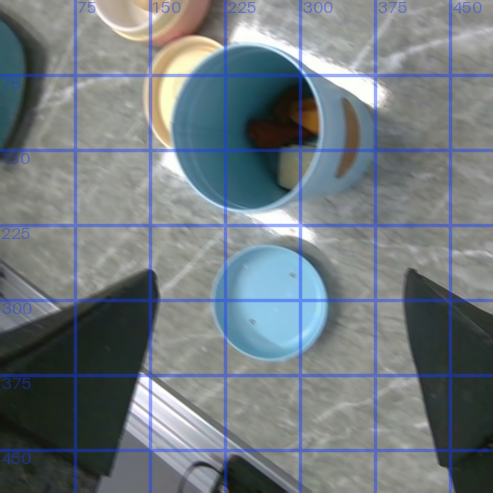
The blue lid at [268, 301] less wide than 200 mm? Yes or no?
Yes.
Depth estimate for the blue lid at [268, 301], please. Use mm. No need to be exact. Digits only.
438
